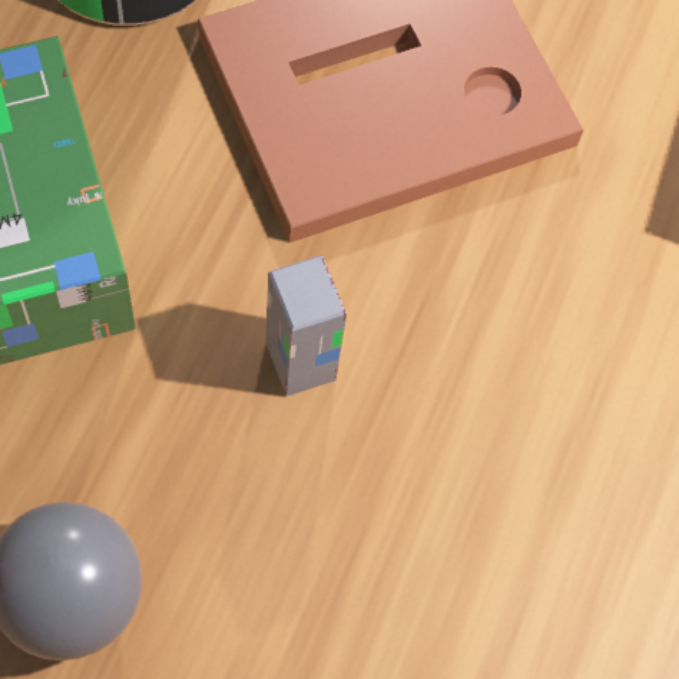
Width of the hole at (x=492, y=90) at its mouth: 2 centimeters
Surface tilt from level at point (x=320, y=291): 0°
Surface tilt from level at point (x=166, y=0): 90°
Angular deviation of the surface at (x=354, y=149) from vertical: 90°
